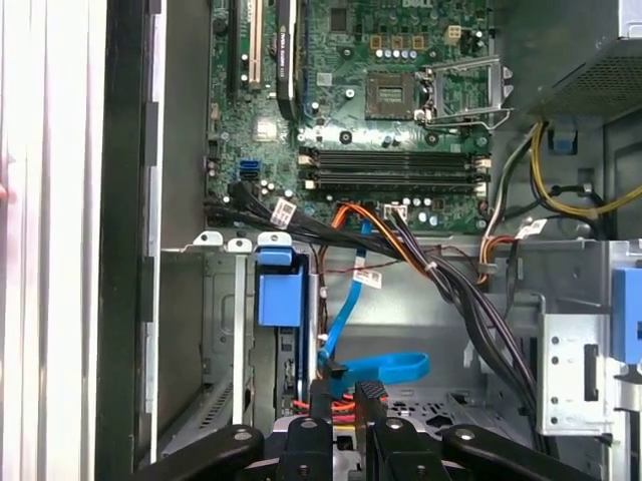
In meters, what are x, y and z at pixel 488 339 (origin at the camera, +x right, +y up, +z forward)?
(0.103, -0.057, 0.242)

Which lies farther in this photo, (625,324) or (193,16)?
(193,16)

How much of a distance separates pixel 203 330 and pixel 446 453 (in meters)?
0.287

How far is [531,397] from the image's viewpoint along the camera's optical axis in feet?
0.746

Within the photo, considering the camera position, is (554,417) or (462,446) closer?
(462,446)

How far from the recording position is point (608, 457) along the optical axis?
19.9 centimetres

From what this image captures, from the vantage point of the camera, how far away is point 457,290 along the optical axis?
283 mm

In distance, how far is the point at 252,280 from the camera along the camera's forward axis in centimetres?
21.4

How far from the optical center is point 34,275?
0.367 meters

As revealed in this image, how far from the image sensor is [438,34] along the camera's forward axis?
34.9cm

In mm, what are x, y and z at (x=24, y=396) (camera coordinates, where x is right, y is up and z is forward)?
(-274, -140, 366)

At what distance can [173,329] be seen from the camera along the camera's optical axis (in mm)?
271

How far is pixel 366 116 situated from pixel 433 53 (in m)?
0.082

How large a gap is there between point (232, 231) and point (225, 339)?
9.7 centimetres

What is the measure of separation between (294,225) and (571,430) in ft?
0.649

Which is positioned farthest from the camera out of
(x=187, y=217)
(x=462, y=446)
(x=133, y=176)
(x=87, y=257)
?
(x=87, y=257)

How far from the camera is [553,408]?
19.8cm

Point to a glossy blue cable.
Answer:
[387,363]
